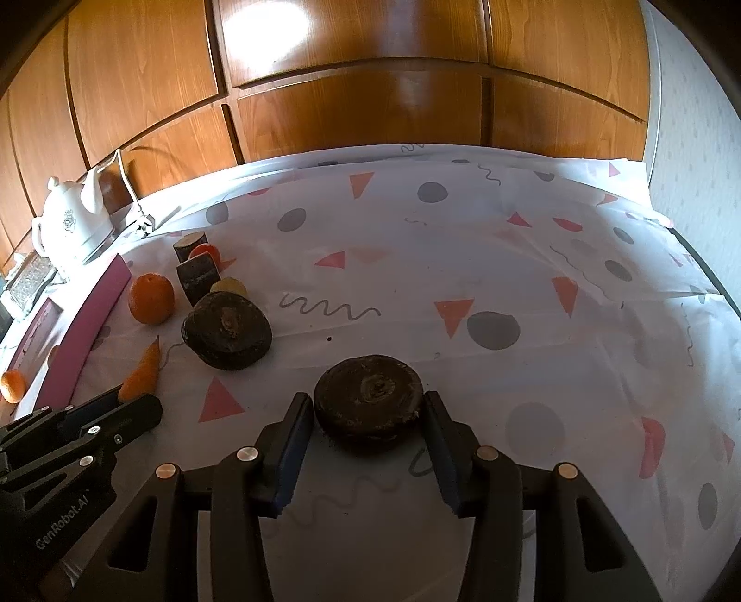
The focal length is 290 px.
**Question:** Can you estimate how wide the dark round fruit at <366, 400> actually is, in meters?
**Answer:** About 0.042 meters across.

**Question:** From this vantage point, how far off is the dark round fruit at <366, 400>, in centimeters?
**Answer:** The camera is 10.5 centimeters from the dark round fruit at <366, 400>.

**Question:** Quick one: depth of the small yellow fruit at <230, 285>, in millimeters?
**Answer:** Approximately 166 millimeters.

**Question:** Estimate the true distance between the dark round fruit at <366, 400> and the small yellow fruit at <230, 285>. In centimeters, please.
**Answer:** Roughly 11.8 centimeters in a straight line.

